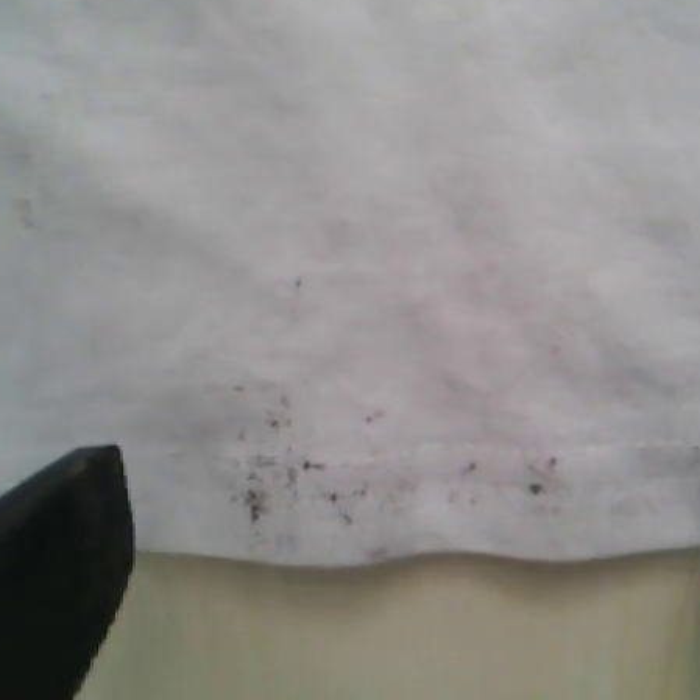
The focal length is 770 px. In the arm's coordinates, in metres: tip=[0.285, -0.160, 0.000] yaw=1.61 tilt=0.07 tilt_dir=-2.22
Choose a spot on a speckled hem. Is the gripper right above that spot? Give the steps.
Speckled hem: at (393, 498)
Going straight down, the gripper lands at: (435, 449)
Offset right in the picture ≈ -0.007 m
Offset up in the picture ≈ -0.009 m
Picture right, in the arm's axes = (cos(yaw), sin(yaw)) = (cos(1.61), sin(1.61)) = (-0.039, 0.999)
Picture up, in the arm's axes = (-sin(yaw), cos(yaw)) = (-0.999, -0.039)
Move = offset right * picture right + offset up * picture up = -0.007 * (-0.039, 0.999) + (-0.009) * (-0.999, -0.039) = (0.009, -0.007) m
Goal = tip + move = (0.285, -0.160) + (0.009, -0.007) = (0.294, -0.167) m
Distance to move = sqrt(0.009^2 + (-0.007)^2) = 0.011 m
Lined up (within 0.02 m)? 0.011 < 0.02, so yes
